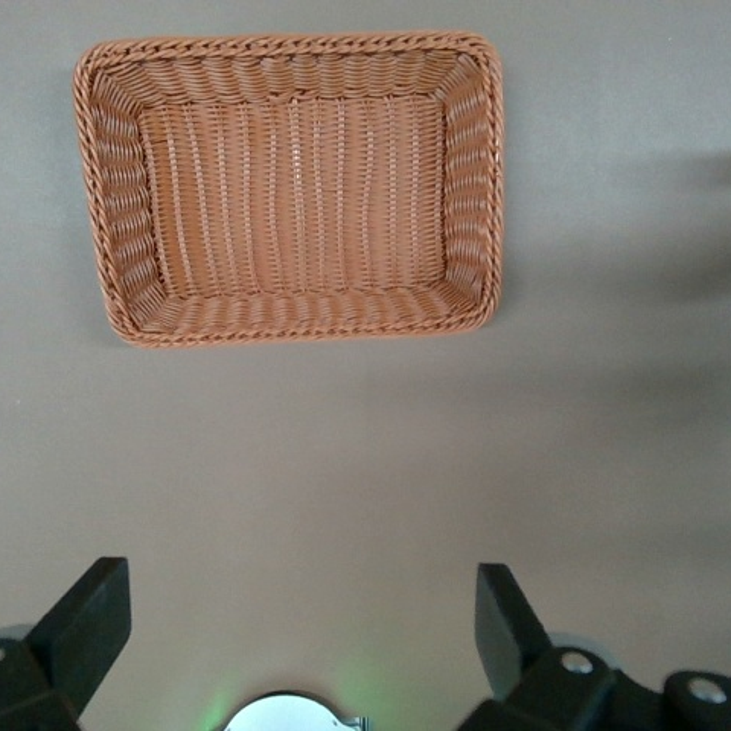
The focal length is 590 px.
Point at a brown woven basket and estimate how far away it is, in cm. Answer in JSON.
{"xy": [291, 186], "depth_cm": 54.8}
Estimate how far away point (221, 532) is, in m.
0.632
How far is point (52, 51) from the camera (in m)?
0.508
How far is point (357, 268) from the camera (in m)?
0.571
